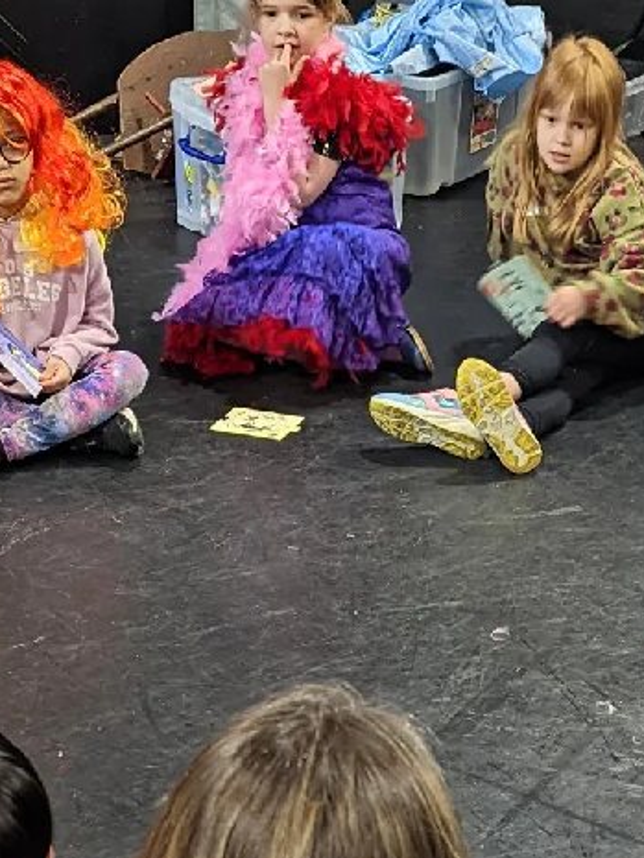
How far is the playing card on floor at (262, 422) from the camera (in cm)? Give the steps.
Endpoints: (217, 419), (300, 431)
True span ≈ 17.5 cm
Span in the image = sqrt((300 - 217)^2 + (431 - 419)^2) = 84 px
Focal length ≈ 1870 px
Distance = focal length * true span / span in the image = 1870 * 17.5 / 84 = 389.6 cm
